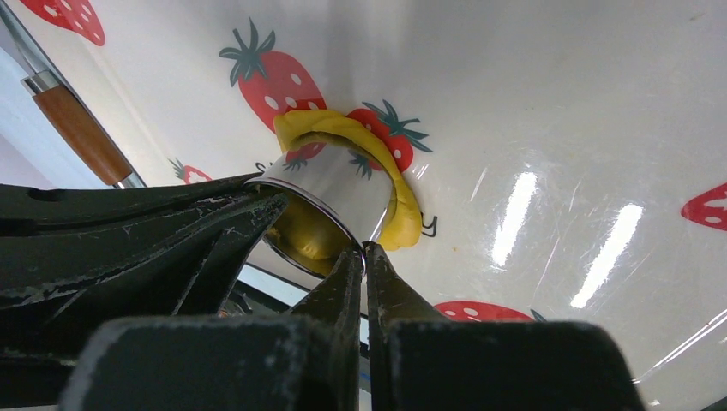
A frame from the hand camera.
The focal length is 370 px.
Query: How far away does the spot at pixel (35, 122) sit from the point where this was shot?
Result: 37.1 cm
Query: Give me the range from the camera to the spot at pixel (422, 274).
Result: 20.2 cm
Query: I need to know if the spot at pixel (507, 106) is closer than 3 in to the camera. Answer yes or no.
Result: no
